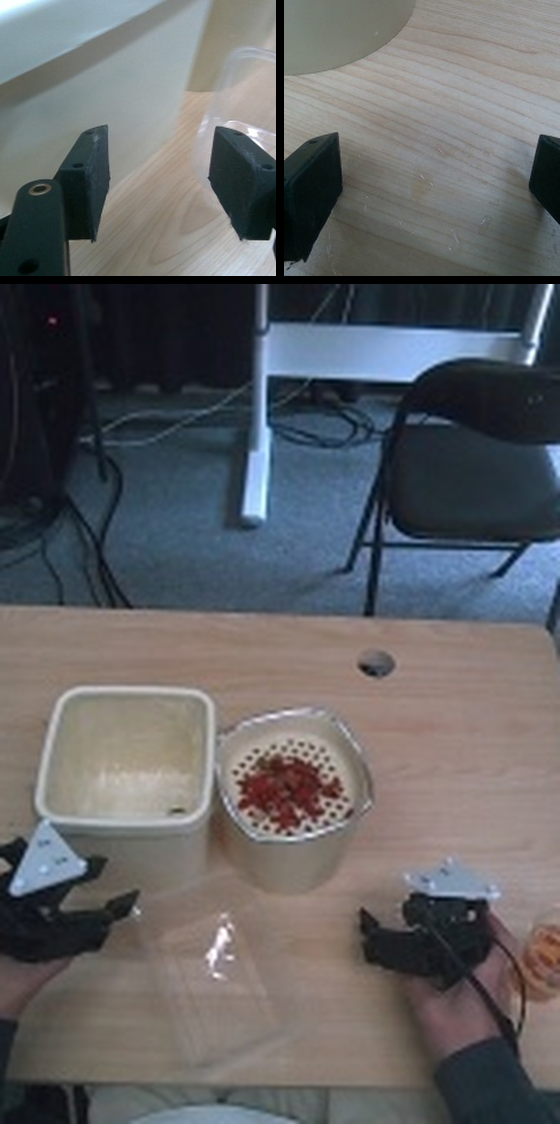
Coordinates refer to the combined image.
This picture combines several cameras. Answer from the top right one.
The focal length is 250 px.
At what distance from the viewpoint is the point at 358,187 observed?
101 mm

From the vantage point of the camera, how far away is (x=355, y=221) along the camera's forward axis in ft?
0.311

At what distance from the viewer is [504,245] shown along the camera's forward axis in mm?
93

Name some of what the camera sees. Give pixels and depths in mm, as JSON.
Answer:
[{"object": "round pot", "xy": [293, 34], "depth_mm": 106}]

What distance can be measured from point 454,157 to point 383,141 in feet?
0.106

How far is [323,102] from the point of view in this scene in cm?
12.0

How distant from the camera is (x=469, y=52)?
13.9 cm

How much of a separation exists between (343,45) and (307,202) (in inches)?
3.30

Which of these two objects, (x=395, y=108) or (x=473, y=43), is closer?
(x=395, y=108)

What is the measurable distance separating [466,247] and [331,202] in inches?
2.01

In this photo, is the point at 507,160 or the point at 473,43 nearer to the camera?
the point at 507,160

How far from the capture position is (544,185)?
8.4 centimetres

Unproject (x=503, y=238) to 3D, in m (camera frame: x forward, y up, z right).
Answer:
(0.094, -0.038, 0.030)

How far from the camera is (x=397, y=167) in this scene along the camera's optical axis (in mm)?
106

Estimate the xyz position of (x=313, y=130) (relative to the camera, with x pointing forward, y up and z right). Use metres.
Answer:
(0.113, 0.003, -0.050)

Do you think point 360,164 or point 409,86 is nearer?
point 360,164

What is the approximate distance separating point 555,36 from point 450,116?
0.279ft

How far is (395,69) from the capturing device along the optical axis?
0.431 feet
